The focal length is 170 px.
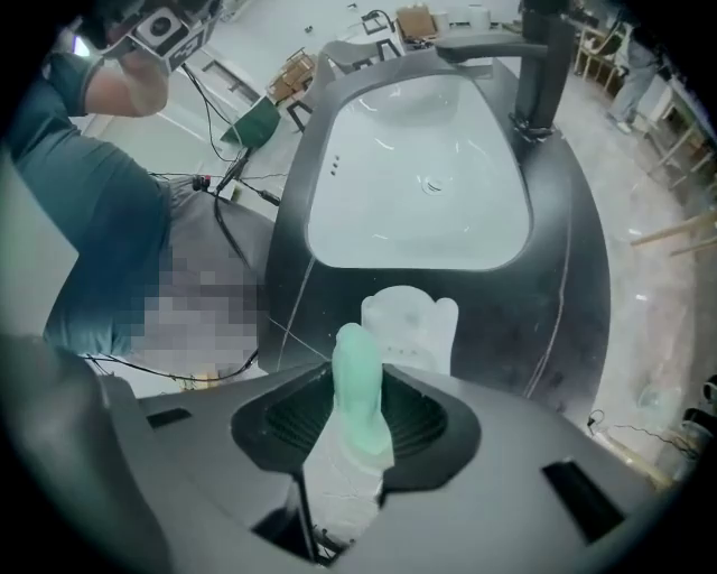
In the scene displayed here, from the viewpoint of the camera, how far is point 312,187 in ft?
0.878

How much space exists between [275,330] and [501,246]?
1.092 ft

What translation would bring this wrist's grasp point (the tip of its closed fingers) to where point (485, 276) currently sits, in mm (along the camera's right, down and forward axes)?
(128, -59, 35)

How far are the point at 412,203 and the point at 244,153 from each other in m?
3.550

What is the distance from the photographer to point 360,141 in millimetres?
316

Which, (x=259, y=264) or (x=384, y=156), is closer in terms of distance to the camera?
(x=384, y=156)

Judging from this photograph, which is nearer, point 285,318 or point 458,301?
point 458,301

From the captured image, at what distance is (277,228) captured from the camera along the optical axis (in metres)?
0.285

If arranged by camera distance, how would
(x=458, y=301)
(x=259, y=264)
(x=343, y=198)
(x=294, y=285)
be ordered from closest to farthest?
1. (x=458, y=301)
2. (x=294, y=285)
3. (x=343, y=198)
4. (x=259, y=264)

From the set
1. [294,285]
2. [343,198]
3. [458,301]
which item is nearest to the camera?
[458,301]

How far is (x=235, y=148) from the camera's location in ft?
7.150

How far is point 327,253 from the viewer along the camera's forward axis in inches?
9.32

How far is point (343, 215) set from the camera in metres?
0.291

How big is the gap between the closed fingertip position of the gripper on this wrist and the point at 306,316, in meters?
0.139

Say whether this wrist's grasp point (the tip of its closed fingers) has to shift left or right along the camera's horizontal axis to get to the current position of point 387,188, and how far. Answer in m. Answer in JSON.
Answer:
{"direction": "right", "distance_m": 0.064}

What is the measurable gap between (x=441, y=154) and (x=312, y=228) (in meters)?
0.327

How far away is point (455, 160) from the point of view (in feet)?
0.922

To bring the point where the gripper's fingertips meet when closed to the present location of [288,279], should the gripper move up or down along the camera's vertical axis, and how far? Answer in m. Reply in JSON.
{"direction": "up", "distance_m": 0.058}

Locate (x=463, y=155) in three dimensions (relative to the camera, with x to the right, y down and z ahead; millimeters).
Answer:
(210, -260, 264)

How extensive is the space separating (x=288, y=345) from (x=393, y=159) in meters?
0.429

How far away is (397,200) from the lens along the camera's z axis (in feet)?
1.071

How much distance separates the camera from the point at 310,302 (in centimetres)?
22.7

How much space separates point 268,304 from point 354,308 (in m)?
0.167

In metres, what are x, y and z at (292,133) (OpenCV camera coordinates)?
(-0.972, -2.144, 1.869)

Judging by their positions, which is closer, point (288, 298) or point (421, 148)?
point (288, 298)

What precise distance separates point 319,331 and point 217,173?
11.943ft

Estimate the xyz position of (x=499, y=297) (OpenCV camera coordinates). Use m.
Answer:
(0.131, 0.014, 0.133)
